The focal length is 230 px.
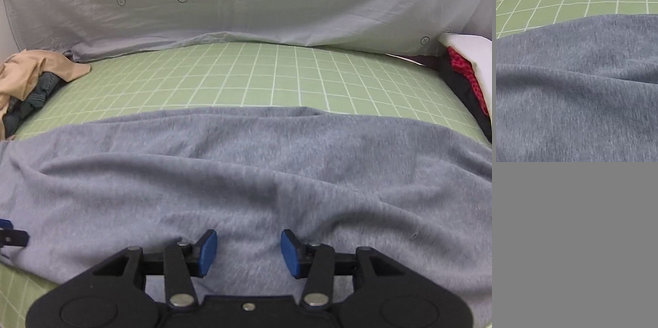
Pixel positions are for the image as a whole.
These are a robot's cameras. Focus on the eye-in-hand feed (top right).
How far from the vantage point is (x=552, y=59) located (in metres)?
0.233

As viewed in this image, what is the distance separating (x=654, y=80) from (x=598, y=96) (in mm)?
49

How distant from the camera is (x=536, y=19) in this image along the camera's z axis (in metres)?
0.303

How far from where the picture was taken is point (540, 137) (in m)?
0.177

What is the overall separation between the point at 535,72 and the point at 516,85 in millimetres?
24

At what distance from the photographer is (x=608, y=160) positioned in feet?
0.525

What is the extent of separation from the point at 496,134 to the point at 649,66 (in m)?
0.142

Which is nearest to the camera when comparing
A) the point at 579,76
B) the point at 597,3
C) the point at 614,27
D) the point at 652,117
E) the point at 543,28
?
the point at 652,117

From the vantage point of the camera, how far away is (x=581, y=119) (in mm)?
180

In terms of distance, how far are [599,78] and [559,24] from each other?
0.336 feet

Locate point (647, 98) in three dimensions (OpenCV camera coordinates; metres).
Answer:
(0.053, 0.013, 0.169)

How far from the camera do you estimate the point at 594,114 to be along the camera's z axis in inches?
7.04

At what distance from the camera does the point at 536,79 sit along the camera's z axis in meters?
0.206

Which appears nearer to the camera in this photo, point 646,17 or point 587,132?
point 587,132

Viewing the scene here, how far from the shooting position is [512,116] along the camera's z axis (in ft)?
0.653

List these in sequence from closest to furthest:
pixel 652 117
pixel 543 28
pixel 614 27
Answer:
pixel 652 117 → pixel 614 27 → pixel 543 28

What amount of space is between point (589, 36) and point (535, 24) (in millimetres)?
94

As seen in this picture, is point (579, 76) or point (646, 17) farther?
point (646, 17)

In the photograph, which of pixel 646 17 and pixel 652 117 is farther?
pixel 646 17

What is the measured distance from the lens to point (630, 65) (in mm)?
197

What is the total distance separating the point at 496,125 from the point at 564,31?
0.387 ft

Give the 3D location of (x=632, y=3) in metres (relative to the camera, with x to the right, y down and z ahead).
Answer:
(0.066, -0.104, 0.288)

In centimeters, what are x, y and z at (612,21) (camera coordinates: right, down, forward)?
(3.5, -6.3, 23.7)
